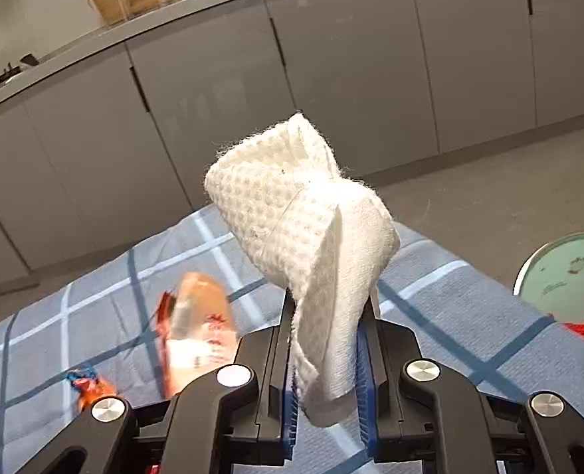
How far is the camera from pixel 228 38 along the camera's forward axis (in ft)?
3.425

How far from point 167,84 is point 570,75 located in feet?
4.509

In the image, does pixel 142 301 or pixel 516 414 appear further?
pixel 142 301

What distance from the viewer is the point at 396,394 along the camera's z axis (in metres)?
0.076

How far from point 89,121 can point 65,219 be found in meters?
0.404

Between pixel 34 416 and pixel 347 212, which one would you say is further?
pixel 34 416

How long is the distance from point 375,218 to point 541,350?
0.226m

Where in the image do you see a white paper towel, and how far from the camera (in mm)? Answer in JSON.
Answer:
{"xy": [312, 236], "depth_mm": 109}

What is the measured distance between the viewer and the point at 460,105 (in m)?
1.199

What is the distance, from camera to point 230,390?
0.249 feet

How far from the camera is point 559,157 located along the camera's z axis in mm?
1198

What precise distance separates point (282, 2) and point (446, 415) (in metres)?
1.149

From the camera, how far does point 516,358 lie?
252 millimetres

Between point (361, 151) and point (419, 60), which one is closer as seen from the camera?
point (419, 60)

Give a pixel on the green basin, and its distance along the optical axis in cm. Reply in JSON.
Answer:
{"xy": [558, 269], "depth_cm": 45.7}

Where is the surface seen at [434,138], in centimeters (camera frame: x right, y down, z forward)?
(46.7, -32.0, 126.5)

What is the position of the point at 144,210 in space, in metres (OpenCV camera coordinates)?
(-0.505, -0.084, 1.340)

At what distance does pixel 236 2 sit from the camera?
3.235 ft

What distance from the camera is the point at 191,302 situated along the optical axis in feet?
1.165
